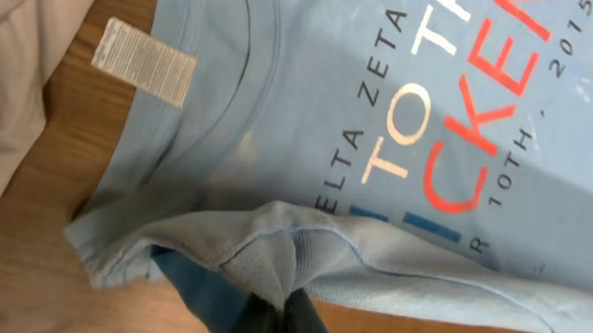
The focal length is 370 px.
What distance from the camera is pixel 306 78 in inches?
8.66

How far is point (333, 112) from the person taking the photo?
9.03 inches

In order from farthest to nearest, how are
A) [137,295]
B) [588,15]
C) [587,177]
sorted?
1. [587,177]
2. [588,15]
3. [137,295]

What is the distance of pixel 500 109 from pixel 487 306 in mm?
146

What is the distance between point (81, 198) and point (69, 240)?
0.99 inches

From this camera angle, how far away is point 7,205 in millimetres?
185

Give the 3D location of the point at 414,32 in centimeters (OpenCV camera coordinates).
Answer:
(7.4, -8.4, 23.8)

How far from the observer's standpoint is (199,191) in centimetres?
21.2

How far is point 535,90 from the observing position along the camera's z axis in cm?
27.9

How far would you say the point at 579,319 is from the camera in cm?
31.5

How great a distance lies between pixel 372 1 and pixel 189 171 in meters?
0.147

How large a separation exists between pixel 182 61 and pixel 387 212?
161 mm

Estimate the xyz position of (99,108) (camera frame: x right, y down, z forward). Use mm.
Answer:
(-103, -31, 190)

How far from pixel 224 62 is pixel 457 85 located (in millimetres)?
156

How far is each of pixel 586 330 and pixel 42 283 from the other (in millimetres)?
411

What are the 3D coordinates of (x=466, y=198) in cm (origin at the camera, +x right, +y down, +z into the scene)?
(12.3, 2.3, 27.4)

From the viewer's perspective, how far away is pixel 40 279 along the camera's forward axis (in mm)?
197

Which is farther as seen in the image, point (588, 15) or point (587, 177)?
point (587, 177)

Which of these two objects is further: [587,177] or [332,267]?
[587,177]

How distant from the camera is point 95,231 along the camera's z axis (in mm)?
196

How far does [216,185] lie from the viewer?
0.215 metres

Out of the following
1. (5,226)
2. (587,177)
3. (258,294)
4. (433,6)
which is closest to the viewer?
(258,294)
